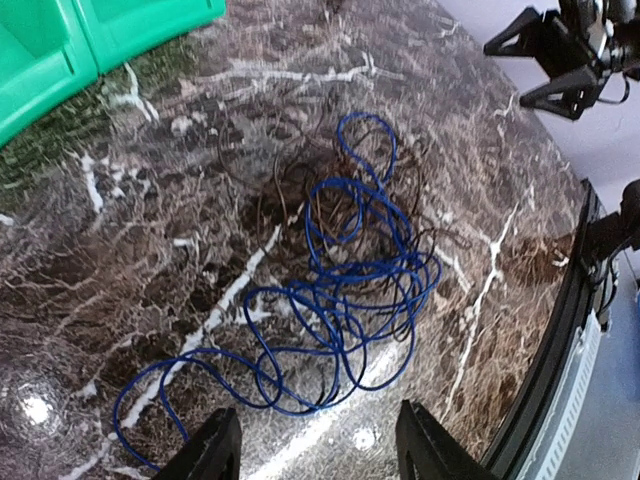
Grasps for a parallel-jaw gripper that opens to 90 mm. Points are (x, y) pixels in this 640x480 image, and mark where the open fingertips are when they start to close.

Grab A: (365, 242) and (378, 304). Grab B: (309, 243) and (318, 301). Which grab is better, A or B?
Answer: A

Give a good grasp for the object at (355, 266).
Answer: [[360, 245], [368, 299]]

